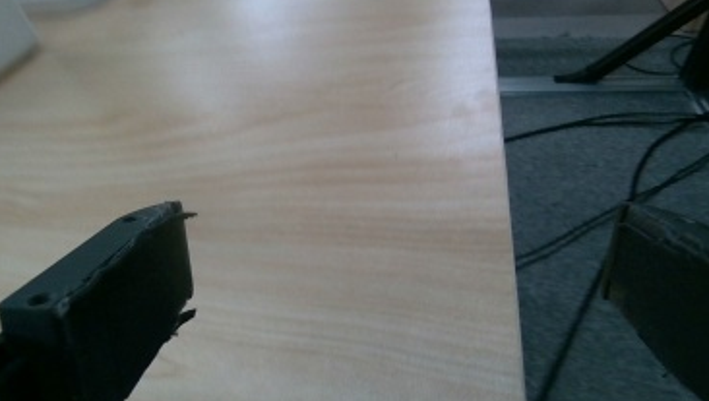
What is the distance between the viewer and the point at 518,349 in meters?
0.119

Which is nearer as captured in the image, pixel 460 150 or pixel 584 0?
pixel 460 150

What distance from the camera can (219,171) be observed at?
0.628 feet

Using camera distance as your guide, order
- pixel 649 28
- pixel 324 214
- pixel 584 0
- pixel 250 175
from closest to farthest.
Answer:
pixel 324 214 → pixel 250 175 → pixel 649 28 → pixel 584 0

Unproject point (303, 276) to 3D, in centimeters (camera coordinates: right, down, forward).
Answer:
(-1.8, 2.6, 14.7)

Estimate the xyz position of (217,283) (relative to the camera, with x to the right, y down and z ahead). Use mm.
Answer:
(-48, 29, 149)

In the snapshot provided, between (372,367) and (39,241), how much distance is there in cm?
15.0

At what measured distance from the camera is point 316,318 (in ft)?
0.442

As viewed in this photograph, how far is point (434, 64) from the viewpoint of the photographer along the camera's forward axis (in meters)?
0.229

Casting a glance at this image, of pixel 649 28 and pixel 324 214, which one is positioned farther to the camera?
pixel 649 28

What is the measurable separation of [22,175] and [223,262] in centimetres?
13.4

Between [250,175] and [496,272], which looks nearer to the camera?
[496,272]

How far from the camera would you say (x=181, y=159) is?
20.1cm

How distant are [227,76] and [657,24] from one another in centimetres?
125.3

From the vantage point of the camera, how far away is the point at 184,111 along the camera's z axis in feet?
0.757

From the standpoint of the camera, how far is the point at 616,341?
71.0cm

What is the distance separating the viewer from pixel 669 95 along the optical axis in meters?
1.110

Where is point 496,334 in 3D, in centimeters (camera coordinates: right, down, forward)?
(4.2, 3.9, 12.3)

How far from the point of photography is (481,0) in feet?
0.907

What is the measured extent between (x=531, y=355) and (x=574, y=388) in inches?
3.03

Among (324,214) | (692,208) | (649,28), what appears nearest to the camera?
(324,214)

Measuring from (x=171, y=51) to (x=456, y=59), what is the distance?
0.191m

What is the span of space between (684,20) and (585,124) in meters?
0.345
